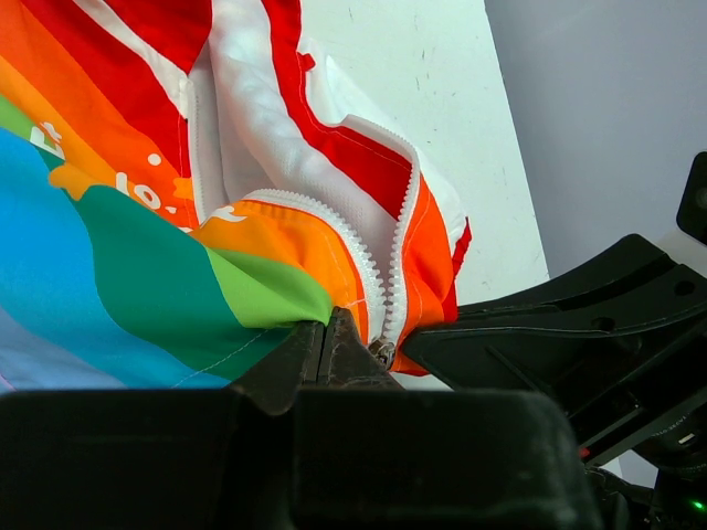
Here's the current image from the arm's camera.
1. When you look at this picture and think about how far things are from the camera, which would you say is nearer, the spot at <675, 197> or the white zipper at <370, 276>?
the white zipper at <370, 276>
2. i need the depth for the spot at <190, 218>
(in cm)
29.6 cm
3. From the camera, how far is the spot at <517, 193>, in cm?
58.7 cm
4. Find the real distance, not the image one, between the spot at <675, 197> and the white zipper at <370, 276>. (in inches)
21.6 in
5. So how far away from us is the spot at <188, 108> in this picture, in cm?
31.4 cm
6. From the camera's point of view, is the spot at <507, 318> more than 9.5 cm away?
yes
